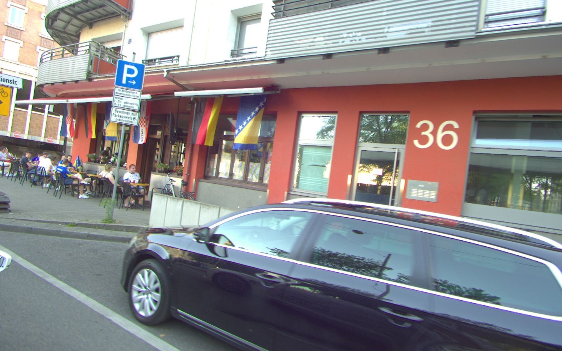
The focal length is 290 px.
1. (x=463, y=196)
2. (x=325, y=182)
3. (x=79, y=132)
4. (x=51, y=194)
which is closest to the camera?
(x=463, y=196)

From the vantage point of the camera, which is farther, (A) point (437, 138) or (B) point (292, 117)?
(B) point (292, 117)

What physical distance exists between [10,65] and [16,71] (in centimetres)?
63

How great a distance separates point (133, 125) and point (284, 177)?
3.78 meters

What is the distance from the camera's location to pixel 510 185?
7171 mm

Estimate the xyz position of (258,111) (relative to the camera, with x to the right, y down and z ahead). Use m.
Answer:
(-0.66, -1.87, 7.88)

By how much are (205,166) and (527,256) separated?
8736 millimetres

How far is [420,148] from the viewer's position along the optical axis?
19.9 ft

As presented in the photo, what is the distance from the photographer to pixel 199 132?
28.2 feet

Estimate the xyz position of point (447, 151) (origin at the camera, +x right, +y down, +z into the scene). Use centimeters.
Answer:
(332, -62, 582)

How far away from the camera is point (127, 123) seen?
21.5 ft

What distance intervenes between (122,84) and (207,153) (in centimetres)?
334

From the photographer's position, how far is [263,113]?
317 inches

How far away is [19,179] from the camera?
1267 cm

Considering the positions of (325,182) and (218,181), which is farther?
(218,181)

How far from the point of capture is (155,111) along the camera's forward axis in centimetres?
1049

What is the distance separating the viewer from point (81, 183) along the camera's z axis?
9.61 m

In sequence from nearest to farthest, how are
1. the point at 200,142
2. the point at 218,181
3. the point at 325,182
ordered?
the point at 325,182
the point at 200,142
the point at 218,181

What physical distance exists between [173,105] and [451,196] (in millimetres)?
8851

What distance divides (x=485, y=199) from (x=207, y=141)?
23.0 feet

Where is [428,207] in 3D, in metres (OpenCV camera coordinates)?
(3.00, 0.47, 5.93)

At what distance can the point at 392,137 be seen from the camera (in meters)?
11.4

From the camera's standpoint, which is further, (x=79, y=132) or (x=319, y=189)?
(x=79, y=132)
